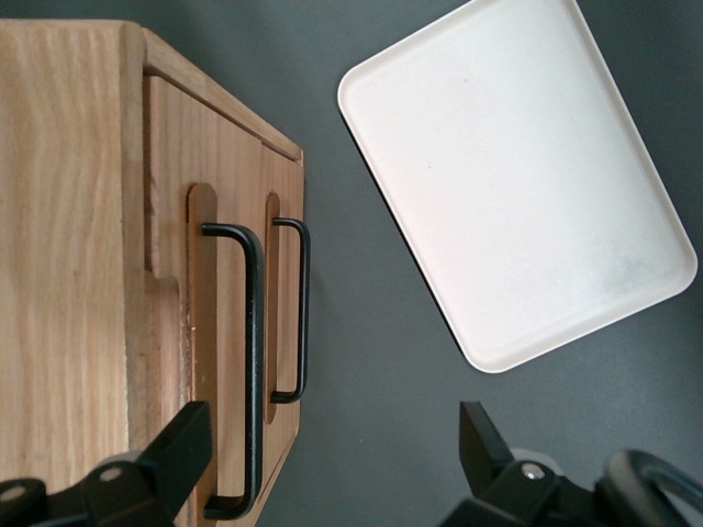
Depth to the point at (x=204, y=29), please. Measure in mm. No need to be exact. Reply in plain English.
Close to 485 millimeters.

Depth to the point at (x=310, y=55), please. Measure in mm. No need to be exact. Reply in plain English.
Close to 476 millimeters.

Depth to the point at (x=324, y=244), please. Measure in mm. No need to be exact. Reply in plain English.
Close to 498 millimeters.

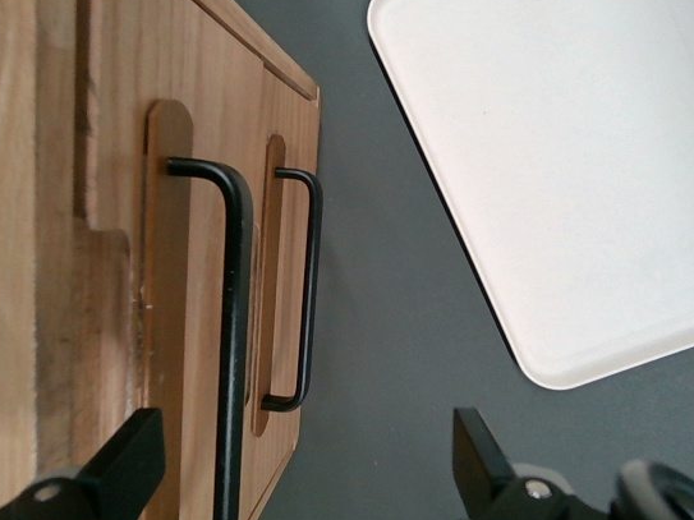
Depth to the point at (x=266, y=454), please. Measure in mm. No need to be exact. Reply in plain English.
Close to 377 millimeters.

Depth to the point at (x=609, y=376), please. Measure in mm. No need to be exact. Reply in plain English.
Close to 430 millimeters.

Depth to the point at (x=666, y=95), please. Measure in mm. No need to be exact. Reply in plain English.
Close to 393 millimeters.

